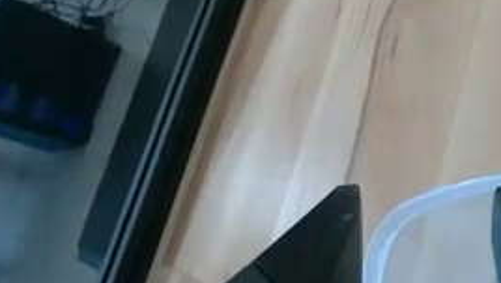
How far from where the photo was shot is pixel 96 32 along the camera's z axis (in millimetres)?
2675

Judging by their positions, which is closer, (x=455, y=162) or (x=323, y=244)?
(x=323, y=244)

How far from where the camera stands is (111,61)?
8.823 feet

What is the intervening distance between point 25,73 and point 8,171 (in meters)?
0.842

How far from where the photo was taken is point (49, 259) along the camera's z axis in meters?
2.559

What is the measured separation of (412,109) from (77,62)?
2.493 m

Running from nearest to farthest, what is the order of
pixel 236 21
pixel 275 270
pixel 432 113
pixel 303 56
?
pixel 275 270 < pixel 432 113 < pixel 303 56 < pixel 236 21

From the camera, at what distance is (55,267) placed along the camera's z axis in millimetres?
2493

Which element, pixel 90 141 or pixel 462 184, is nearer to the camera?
pixel 462 184

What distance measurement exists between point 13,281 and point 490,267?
2770mm

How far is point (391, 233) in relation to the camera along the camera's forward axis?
0.247m

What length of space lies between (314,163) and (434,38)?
8.4 cm

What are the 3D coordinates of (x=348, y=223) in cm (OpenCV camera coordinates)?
(1.4, 1.2, 8.8)

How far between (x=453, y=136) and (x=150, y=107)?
2.120 metres

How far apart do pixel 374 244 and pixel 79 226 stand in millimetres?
2321

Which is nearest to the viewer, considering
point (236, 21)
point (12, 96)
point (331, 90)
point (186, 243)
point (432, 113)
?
point (432, 113)

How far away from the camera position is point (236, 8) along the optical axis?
1.288 feet

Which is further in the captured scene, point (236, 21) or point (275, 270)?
point (236, 21)

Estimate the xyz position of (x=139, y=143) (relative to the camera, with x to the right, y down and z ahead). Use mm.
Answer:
(-383, 3, 2297)

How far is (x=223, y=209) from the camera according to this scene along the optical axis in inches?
13.56

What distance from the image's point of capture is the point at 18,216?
9.638ft

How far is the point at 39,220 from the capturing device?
2.738 meters

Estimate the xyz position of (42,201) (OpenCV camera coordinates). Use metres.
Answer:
(-0.853, 0.246, 2.785)
